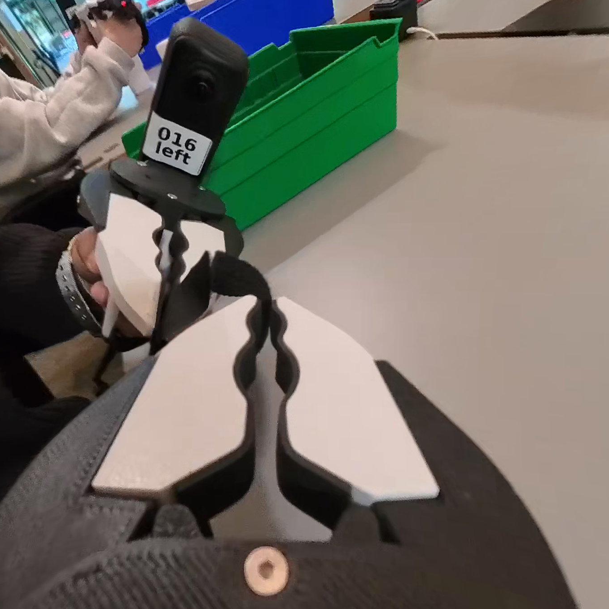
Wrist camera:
Point x=248, y=504 lies at roughly two hundred millimetres from the camera.
The depth at point x=476, y=49 is five hundred thirty millimetres.
The image puts point x=130, y=313 at a depth of one hundred thirty-eight millimetres.
Along the viewing axis, point x=482, y=214 lies beyond point x=453, y=569 by two hundred fifty-two millimetres.
Point x=195, y=134 has a depth from the camera of two hundred twenty-six millimetres.
Between point x=130, y=313 and point x=248, y=504, the distance is one hundred thirty-two millimetres.
